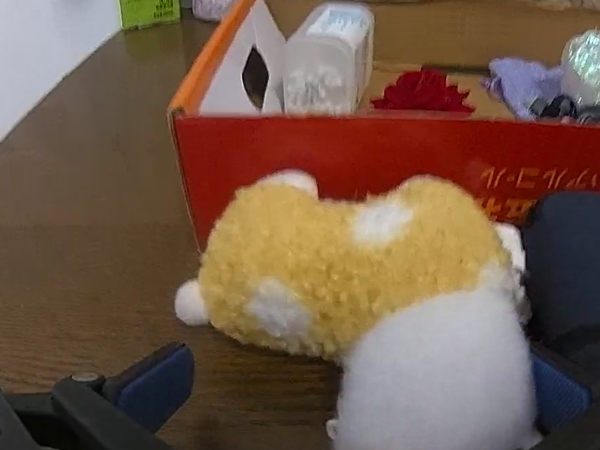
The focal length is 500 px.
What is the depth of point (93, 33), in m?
0.614
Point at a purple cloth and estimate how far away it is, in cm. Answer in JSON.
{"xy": [519, 78], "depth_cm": 36.2}
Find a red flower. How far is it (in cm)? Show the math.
Location: (425, 92)
Edges: (383, 88), (468, 92)
Apparent size = √((468 − 383)² + (92 − 88)²) = 85 px
Real size ≈ 5.2 cm
Distance from the camera = focal length × real size / apparent size = 500 × 5.2 / 85 = 30.6 cm
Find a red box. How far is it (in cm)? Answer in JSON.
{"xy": [425, 156], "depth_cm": 18.4}
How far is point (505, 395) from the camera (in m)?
0.111
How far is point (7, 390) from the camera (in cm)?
15.6
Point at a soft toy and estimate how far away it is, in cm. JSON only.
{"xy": [358, 290], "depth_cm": 13.4}
